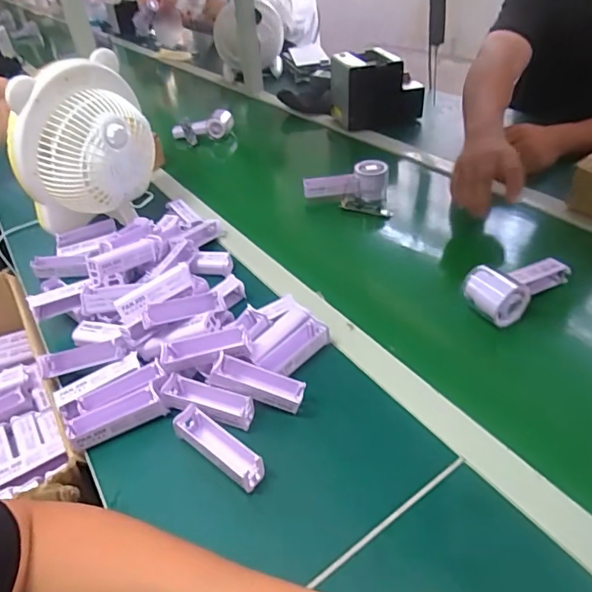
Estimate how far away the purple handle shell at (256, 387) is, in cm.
52.4
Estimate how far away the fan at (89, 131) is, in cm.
79.3
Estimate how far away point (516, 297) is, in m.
0.593
